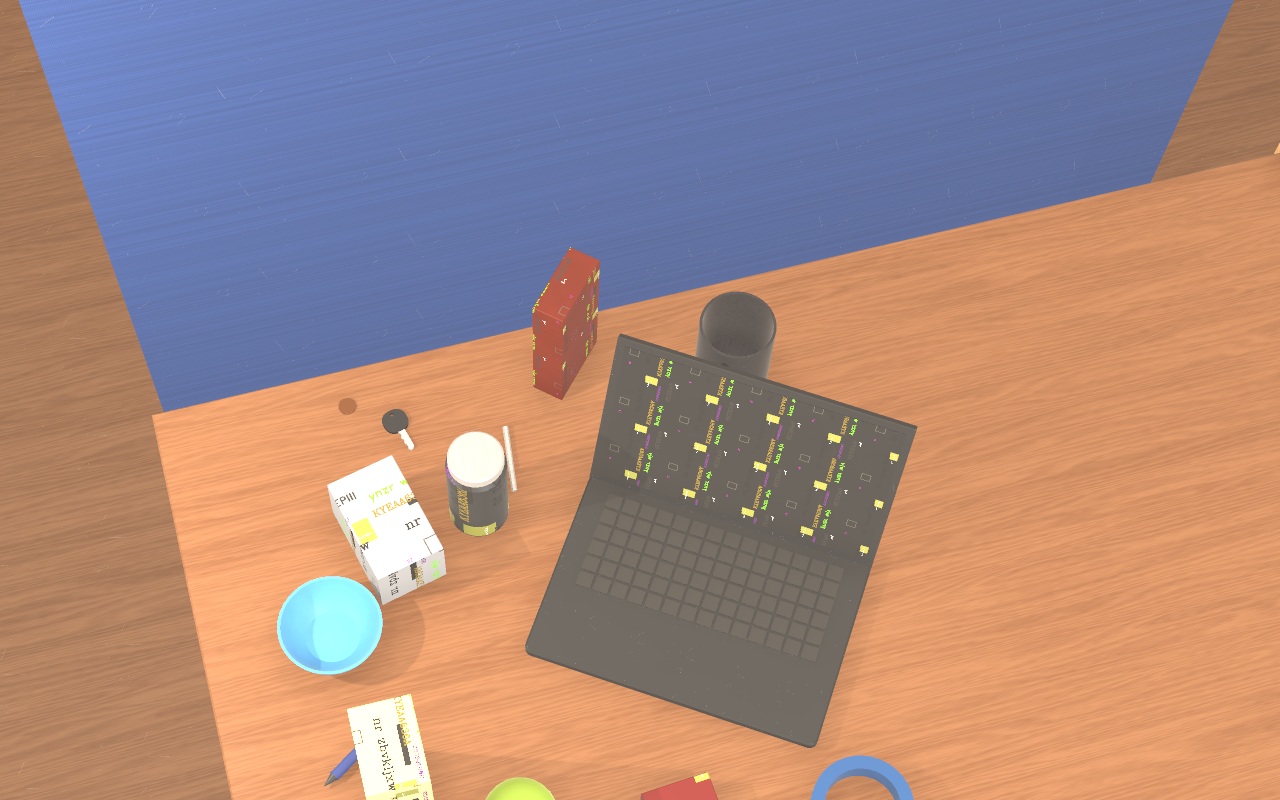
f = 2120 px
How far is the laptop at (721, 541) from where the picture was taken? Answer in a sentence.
It's roughly 225 cm from the lens.
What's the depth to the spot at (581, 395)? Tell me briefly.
Somewhere near 234 cm.
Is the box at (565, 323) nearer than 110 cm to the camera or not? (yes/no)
No
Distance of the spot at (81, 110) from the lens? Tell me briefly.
Close to 215 cm.
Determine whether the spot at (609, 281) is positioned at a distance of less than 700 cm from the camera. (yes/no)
Yes
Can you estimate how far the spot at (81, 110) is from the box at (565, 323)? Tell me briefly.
Roughly 54 cm.
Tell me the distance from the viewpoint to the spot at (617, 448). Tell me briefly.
224 cm or so.
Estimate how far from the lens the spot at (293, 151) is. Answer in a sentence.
The depth is 232 cm.
